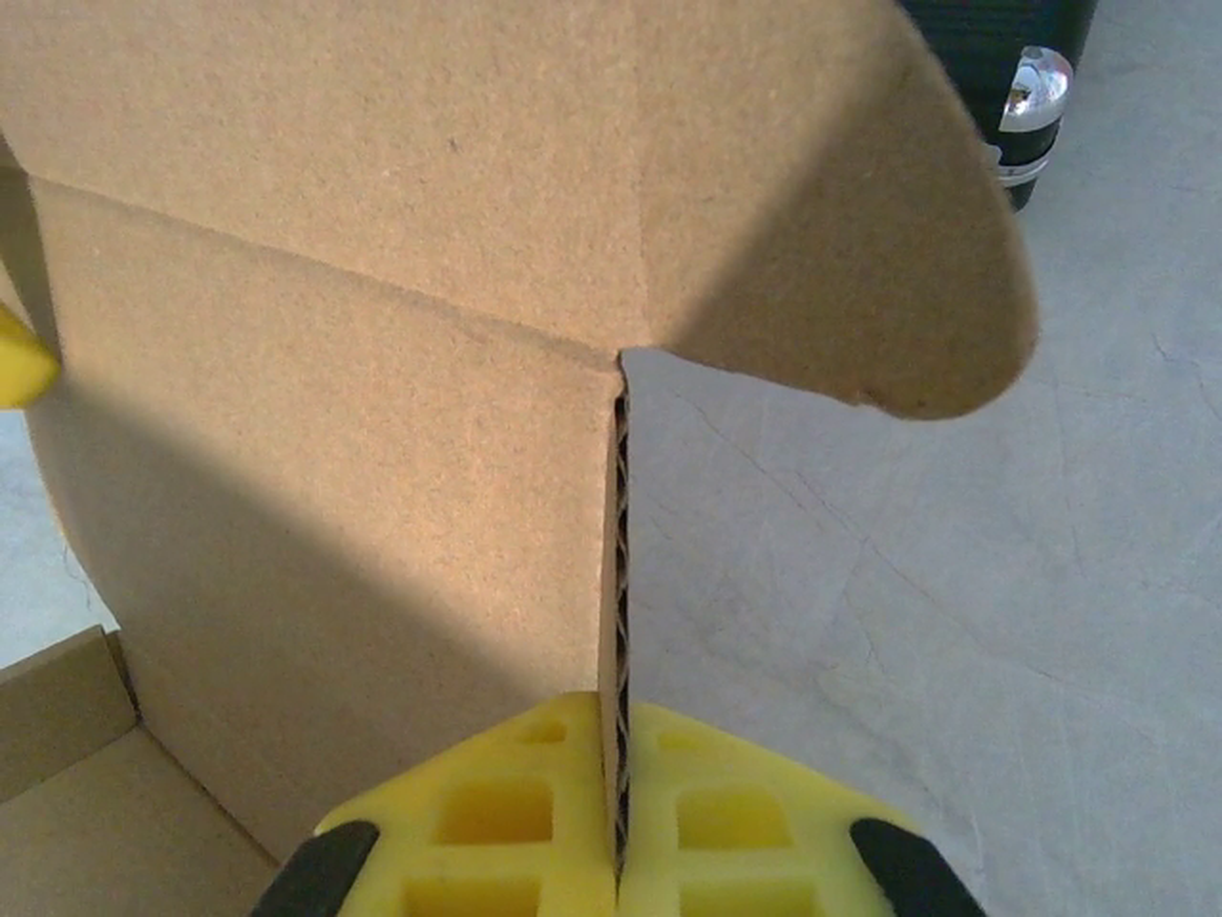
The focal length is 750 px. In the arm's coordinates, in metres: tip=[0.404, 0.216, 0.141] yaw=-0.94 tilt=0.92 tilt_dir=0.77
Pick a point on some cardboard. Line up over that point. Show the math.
Cardboard: at (337, 253)
Where the gripper would land: (699, 787)
Gap right in the picture: about -0.033 m
Gap up in the picture: about 0.062 m
Picture right, in the arm's axes = (cos(yaw), sin(yaw)) = (cos(-0.94), sin(-0.94)) = (0.590, -0.808)
Picture up, in the arm's axes = (-sin(yaw), cos(yaw)) = (0.808, 0.590)
Move = gap right * picture right + gap up * picture up = -0.033 * (0.590, -0.808) + 0.062 * (0.808, 0.590) = (0.031, 0.063) m
Goal = tip + move = (0.404, 0.216) + (0.031, 0.063) = (0.435, 0.279) m
Length of the move = sqrt(0.031^2 + 0.063^2) = 0.070 m
Lined up before the move (within 0.02 m)? 0.070 >= 0.02, so no
